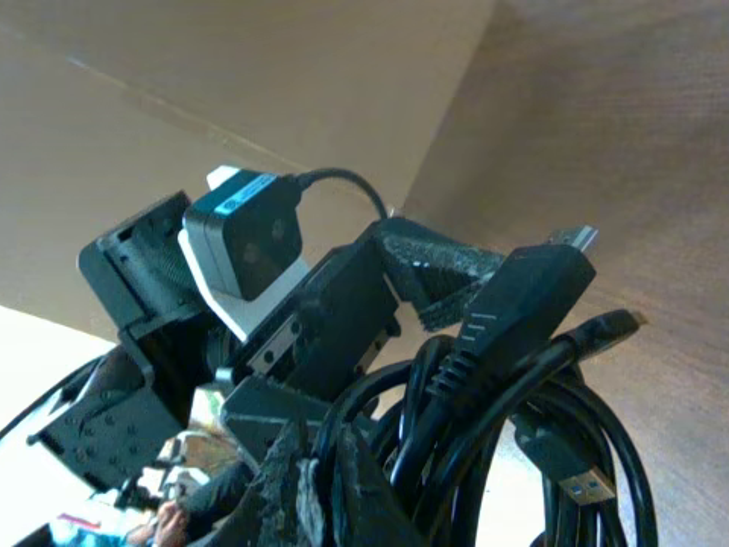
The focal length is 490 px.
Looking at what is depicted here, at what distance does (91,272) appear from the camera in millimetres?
260

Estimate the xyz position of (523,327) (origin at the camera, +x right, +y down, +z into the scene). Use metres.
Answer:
(0.040, 0.014, 0.129)

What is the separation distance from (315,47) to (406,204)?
0.970 ft

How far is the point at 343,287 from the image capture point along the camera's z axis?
243 millimetres

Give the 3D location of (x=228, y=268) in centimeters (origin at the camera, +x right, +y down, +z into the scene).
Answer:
(-5.6, -0.2, 20.0)

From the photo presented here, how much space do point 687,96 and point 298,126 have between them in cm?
53.9

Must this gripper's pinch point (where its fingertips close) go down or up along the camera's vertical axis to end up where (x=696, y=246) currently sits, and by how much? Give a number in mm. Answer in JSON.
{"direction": "up", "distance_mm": 53}

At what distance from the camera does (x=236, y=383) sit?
0.204 meters

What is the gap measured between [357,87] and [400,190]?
0.186m

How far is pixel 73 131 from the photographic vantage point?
707mm

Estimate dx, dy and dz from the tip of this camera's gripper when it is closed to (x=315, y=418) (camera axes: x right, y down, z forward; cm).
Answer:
(-1.0, 1.5, 7.3)

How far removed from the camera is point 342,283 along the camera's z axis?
0.243 meters

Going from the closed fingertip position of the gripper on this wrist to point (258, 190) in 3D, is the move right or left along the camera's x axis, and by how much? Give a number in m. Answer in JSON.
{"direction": "left", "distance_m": 0.036}

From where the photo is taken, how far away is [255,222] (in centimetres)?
20.4

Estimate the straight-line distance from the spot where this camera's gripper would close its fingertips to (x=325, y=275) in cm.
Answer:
14.9

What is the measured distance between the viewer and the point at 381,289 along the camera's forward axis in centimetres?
26.8

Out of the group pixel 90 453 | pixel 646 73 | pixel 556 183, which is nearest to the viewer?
pixel 90 453

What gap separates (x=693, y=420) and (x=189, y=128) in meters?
0.719

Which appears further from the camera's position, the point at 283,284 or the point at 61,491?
the point at 61,491

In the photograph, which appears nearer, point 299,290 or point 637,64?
point 299,290

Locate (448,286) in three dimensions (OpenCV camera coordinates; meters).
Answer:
(0.041, 0.006, 0.249)

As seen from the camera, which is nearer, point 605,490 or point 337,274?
point 605,490

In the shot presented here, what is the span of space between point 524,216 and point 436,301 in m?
0.331

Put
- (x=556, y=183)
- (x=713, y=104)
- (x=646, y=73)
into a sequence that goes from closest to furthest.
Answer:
(x=713, y=104) → (x=646, y=73) → (x=556, y=183)

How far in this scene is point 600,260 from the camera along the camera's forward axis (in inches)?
16.98

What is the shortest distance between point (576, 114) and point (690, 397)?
32.8 cm

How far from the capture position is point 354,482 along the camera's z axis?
69 millimetres
